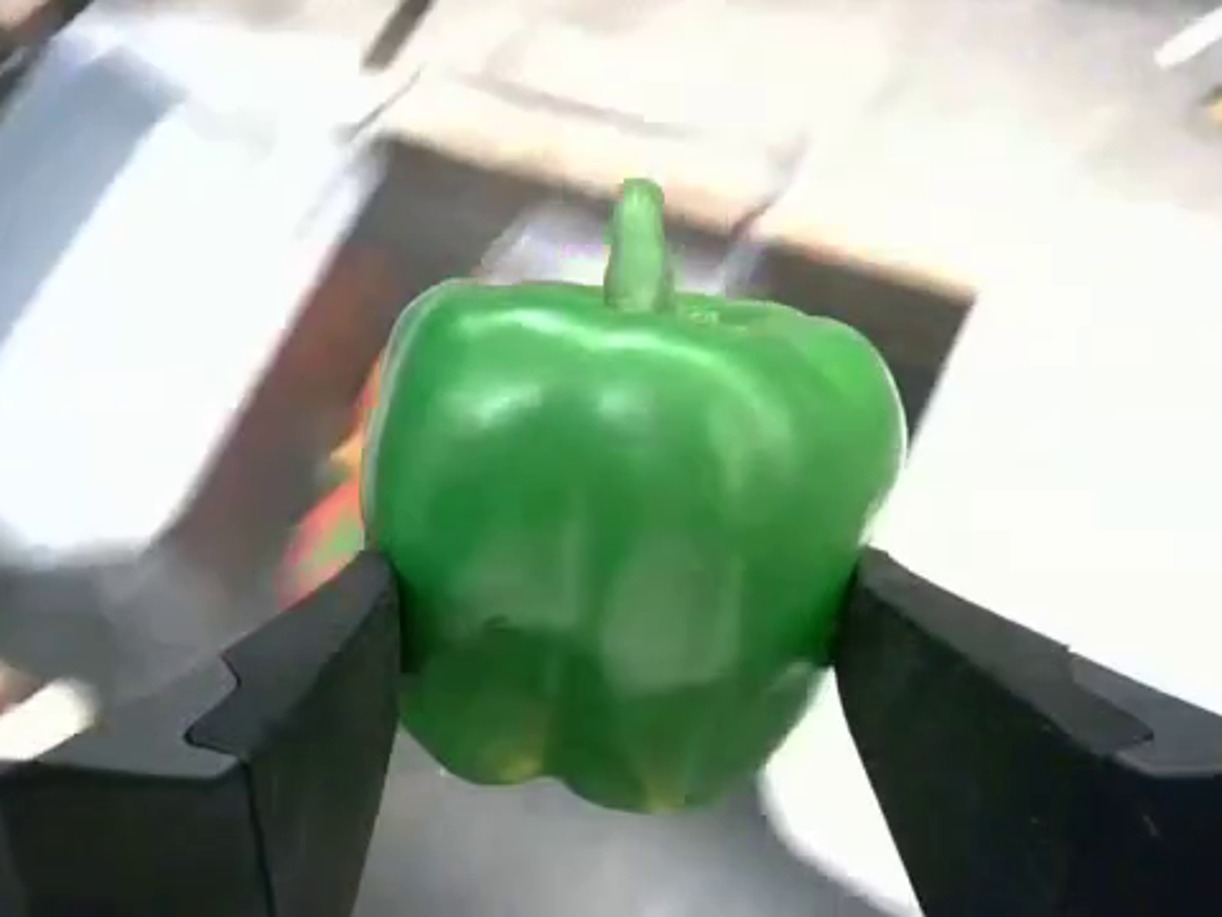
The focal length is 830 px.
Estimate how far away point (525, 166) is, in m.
0.403
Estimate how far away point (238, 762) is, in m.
0.058
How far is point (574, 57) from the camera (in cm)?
43.8
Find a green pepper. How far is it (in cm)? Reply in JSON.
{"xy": [632, 449], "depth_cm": 9.1}
